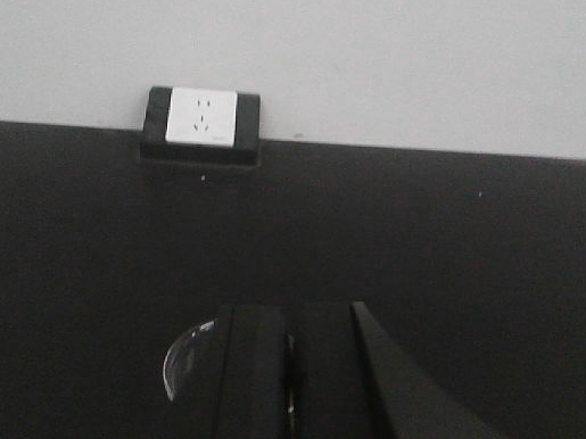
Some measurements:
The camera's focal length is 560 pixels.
Along the camera's viewing axis, pixel (506, 239) is 626 millimeters out.
Along the camera's viewing axis, pixel (154, 41) is 725 millimeters out.
Along the camera's viewing axis, pixel (413, 29) is 724 millimeters out.
